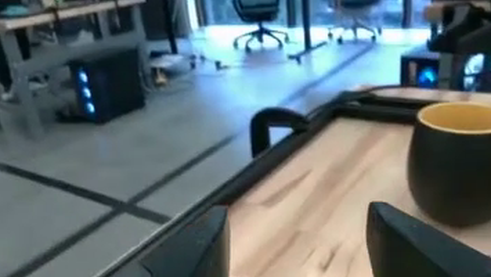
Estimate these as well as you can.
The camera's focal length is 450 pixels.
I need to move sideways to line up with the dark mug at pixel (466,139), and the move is 17.9 cm to the right.
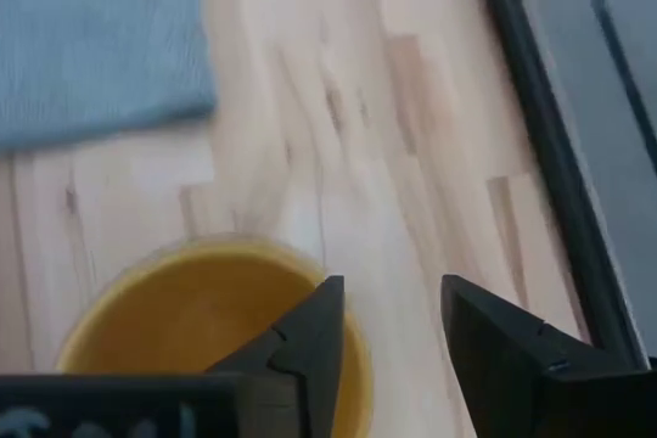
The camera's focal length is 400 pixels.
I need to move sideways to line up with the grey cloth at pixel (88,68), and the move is 15.2 cm to the left.
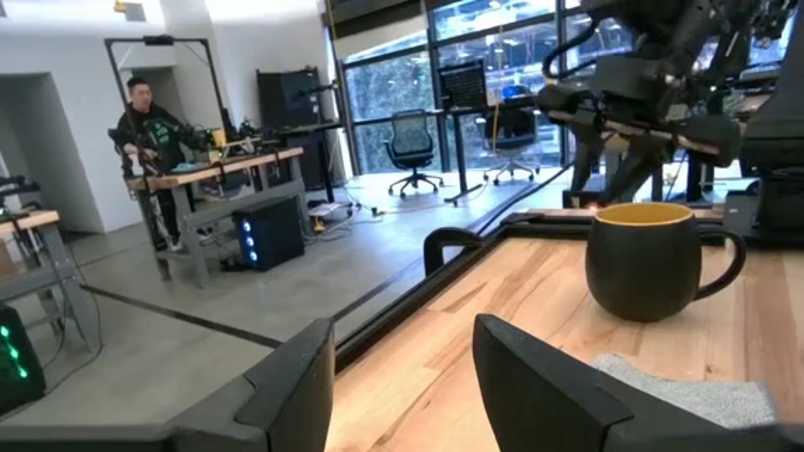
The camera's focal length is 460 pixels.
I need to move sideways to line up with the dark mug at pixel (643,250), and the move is 25.7 cm to the right.
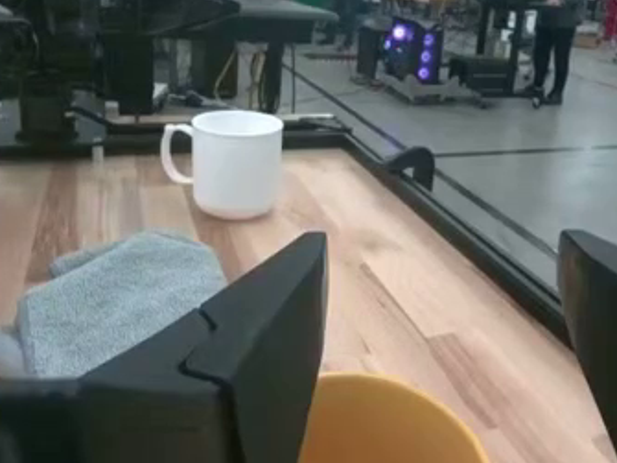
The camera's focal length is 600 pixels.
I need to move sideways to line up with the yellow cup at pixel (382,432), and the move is 1.2 cm to the left.
